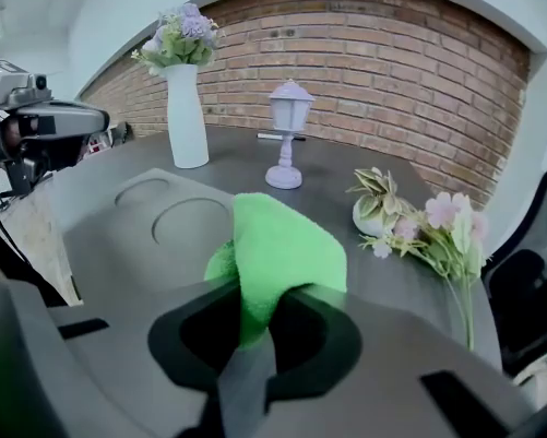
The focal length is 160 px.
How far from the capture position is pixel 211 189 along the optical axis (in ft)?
0.659

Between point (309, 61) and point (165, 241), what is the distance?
2.503 feet

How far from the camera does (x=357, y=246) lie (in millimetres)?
211

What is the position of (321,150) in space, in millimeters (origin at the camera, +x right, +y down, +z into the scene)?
(167, -230, 522)

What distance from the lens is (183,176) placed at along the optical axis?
330 mm

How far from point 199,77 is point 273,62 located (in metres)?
0.461

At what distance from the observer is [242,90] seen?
63.9cm

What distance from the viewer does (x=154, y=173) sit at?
0.230 meters

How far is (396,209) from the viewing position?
0.172 metres

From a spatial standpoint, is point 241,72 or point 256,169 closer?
point 256,169

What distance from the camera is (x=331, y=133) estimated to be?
2.042 ft

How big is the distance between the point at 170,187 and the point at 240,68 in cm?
75.8

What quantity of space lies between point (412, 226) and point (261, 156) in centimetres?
38.1

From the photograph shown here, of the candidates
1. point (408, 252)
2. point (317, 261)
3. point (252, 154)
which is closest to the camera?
point (317, 261)

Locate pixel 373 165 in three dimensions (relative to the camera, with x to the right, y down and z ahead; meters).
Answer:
(0.313, -0.156, 0.455)

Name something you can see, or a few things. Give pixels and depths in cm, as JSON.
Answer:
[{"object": "green cloth", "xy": [282, 249], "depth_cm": 9.8}]

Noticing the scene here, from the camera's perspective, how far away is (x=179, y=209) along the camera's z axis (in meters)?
0.170

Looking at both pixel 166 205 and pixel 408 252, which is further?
pixel 408 252
